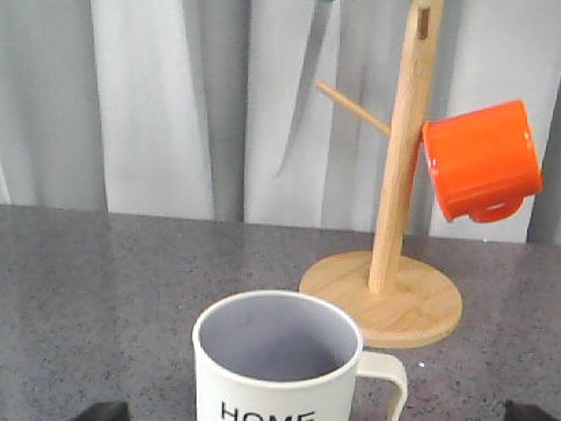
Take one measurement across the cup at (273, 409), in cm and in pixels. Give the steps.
True size ~ 10.2 cm
Opposite edges: (197, 413), (403, 404)
Size in pixels = sqrt((403 - 197)**2 + (413 - 404)**2) = 206 px
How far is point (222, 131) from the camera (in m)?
0.637
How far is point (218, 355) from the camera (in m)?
0.352
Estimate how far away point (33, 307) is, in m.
0.501
